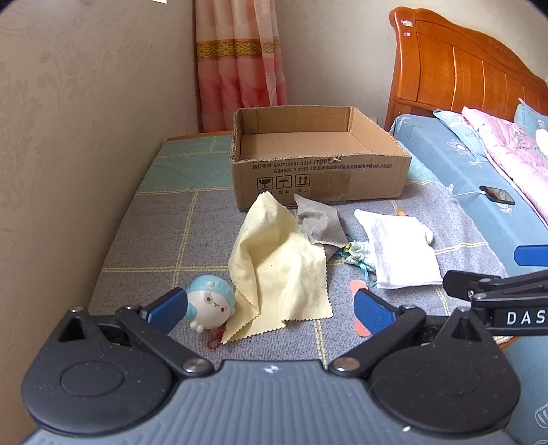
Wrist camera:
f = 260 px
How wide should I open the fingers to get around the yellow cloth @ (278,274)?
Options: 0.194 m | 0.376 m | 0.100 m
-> 0.100 m
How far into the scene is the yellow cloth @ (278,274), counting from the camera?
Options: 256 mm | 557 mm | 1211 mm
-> 256 mm
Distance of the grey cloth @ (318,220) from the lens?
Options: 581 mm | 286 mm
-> 286 mm
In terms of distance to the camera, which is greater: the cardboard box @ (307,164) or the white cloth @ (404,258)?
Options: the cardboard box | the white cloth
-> the cardboard box
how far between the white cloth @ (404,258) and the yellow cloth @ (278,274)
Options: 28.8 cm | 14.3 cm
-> 14.3 cm
